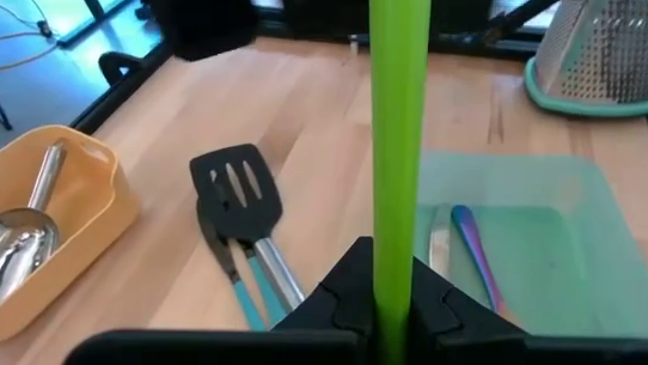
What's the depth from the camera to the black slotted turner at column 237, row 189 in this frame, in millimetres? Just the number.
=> 428
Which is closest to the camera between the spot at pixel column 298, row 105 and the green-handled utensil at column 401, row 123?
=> green-handled utensil at column 401, row 123
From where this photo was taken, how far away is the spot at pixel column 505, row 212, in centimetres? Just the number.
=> 40.6
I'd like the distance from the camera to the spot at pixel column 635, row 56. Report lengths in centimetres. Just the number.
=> 42.8
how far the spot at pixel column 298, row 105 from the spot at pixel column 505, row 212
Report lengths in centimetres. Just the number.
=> 31.0
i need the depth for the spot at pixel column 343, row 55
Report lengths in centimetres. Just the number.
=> 63.5
